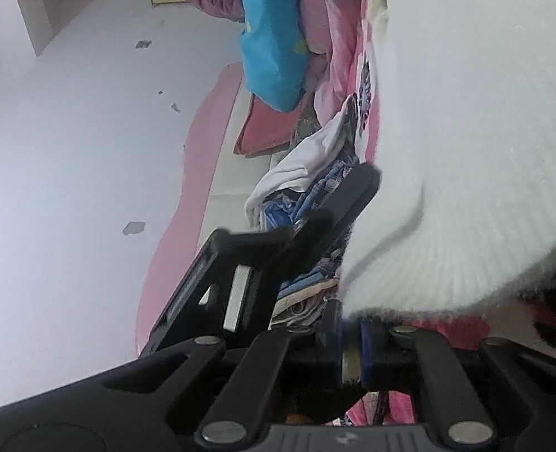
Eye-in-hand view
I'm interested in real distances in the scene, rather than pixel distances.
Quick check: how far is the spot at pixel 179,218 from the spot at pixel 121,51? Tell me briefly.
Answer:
Somewhere around 126 cm.
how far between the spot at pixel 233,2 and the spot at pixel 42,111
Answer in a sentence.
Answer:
I'd say 134 cm.
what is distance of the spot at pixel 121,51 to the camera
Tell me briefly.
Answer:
About 204 cm from the camera.
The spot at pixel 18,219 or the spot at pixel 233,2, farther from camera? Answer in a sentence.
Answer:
The more distant is the spot at pixel 18,219.
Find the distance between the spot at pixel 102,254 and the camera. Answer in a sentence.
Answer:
That's 137 cm.
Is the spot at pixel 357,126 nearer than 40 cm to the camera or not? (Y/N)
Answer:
N
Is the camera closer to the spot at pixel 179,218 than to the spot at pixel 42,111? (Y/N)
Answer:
Y
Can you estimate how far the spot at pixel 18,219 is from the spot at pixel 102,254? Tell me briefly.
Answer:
About 49 cm, straight-line.
